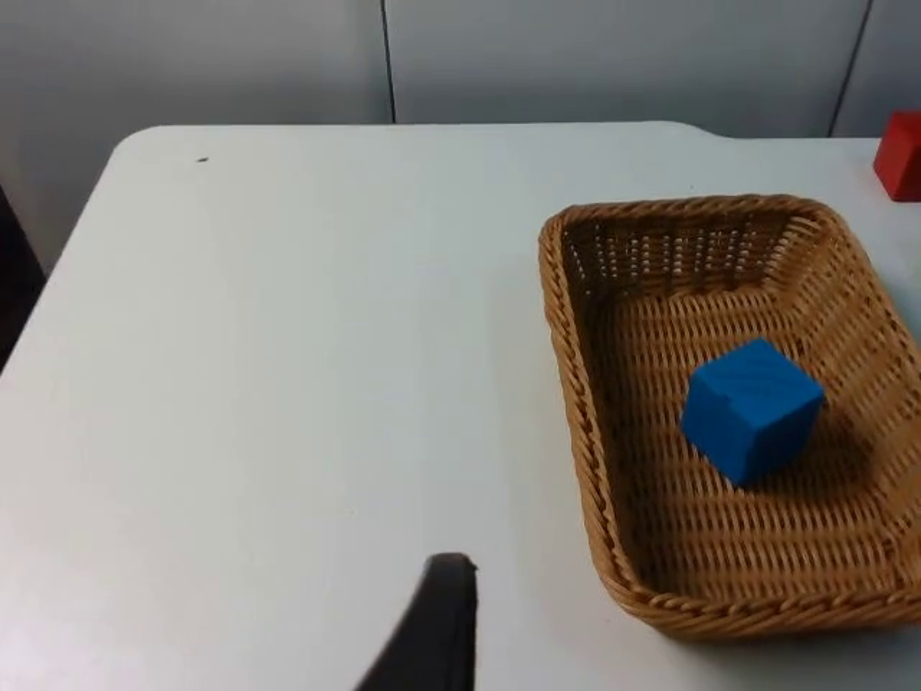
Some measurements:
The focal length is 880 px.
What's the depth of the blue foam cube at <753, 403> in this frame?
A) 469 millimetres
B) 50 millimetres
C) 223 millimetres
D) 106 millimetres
A
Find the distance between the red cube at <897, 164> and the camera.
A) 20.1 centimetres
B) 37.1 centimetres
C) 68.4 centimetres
C
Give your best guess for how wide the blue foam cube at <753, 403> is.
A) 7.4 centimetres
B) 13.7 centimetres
A
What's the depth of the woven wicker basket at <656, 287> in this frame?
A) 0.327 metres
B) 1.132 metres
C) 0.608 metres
C
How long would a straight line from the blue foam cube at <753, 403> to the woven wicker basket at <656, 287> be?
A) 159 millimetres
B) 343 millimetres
A
